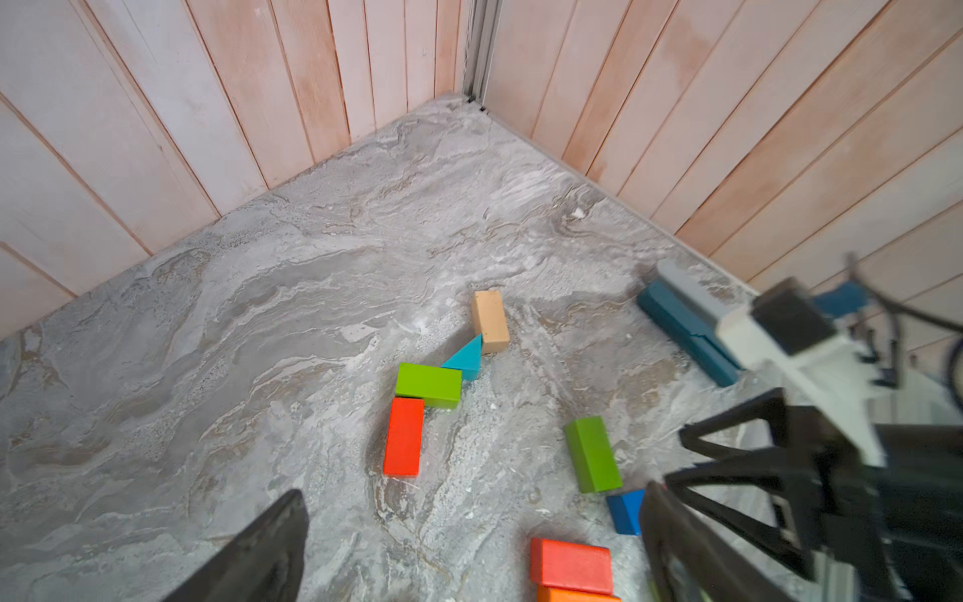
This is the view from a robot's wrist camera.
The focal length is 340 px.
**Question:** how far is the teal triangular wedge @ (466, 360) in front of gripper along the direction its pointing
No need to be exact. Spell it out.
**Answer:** Twenty-one centimetres.

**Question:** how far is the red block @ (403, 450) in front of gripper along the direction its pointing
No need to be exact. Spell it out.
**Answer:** Fourteen centimetres.

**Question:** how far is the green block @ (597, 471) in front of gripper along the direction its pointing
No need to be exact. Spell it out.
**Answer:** Fifteen centimetres.

